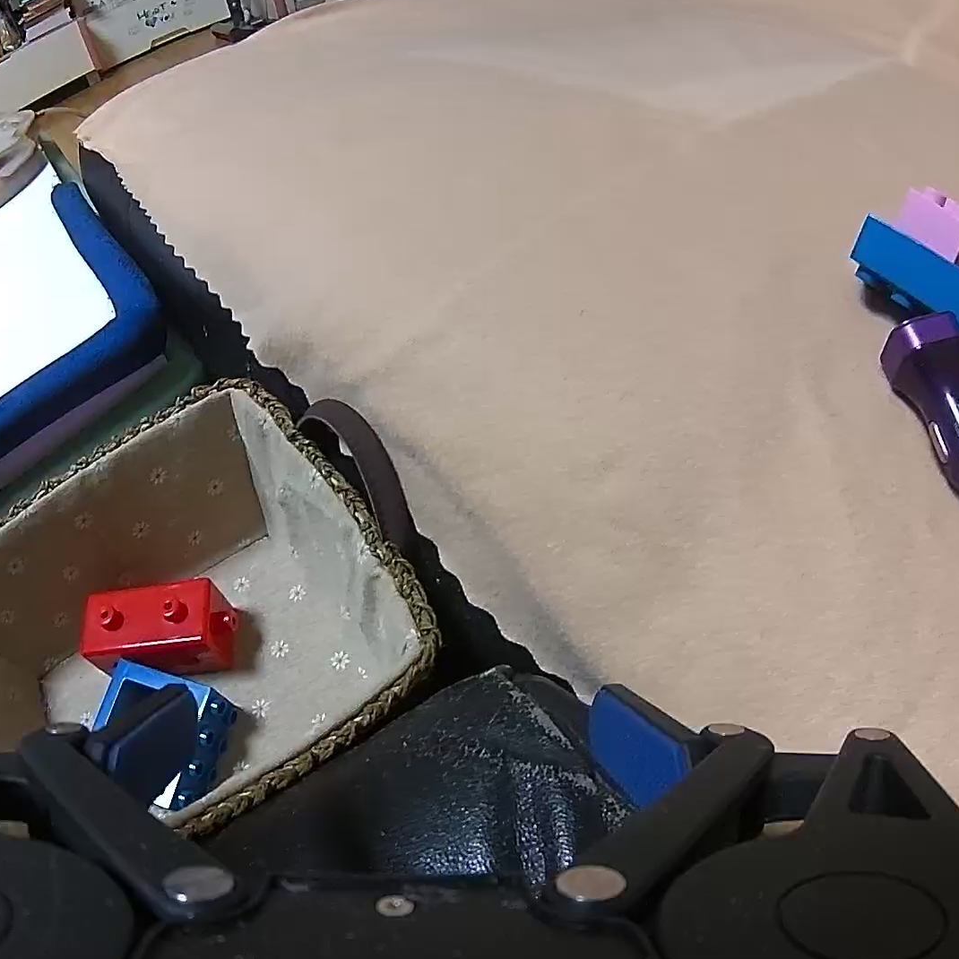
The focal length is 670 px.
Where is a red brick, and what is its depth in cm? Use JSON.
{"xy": [158, 624], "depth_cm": 30.2}
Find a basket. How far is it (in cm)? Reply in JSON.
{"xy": [382, 557], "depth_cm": 24.7}
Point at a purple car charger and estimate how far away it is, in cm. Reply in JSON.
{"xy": [942, 395], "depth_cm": 14.7}
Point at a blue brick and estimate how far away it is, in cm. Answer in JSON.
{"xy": [933, 283], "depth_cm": 15.2}
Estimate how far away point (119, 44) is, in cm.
186.2
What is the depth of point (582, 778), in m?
0.159
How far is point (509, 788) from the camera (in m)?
0.163
